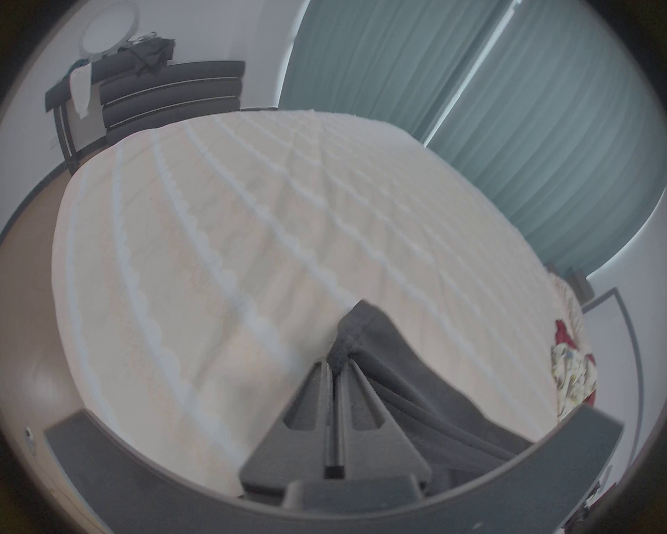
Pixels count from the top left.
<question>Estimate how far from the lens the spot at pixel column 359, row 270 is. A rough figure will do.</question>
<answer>Roughly 8 inches.</answer>
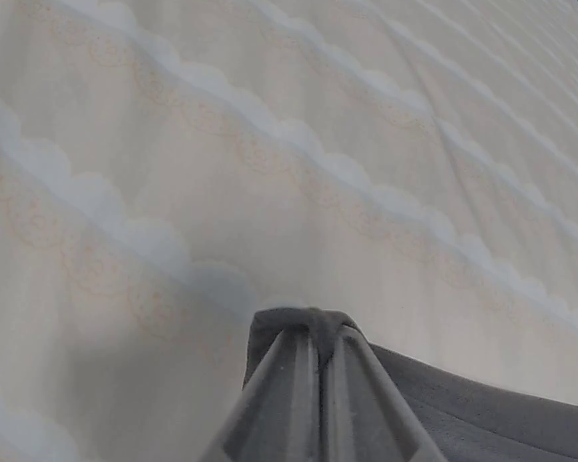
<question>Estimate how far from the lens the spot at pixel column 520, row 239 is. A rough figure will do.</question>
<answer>Roughly 8 inches.</answer>
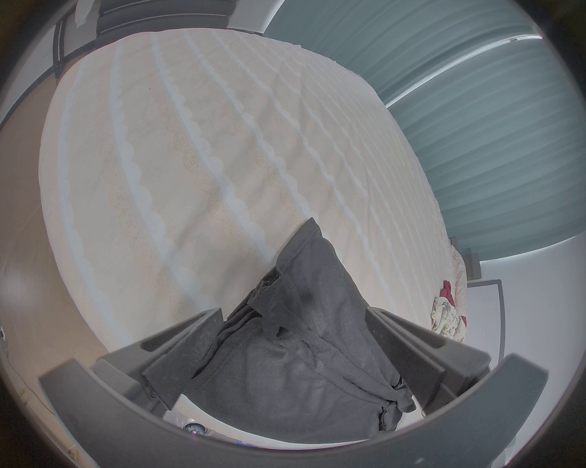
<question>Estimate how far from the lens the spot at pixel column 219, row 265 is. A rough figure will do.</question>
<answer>Roughly 5 inches.</answer>
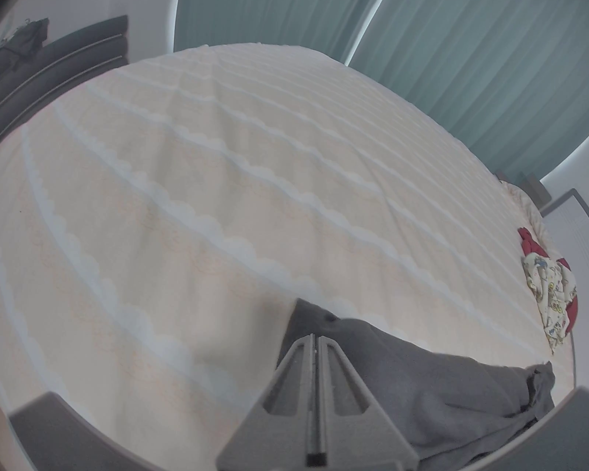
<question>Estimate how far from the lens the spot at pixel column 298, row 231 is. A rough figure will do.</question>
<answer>Roughly 6 inches.</answer>
